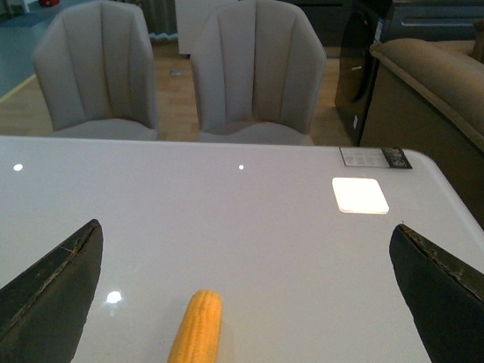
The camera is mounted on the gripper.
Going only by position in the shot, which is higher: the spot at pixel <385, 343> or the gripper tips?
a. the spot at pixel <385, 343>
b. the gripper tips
b. the gripper tips
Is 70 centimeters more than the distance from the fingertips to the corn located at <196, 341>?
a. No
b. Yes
b. Yes
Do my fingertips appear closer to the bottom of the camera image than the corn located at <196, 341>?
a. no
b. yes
a. no
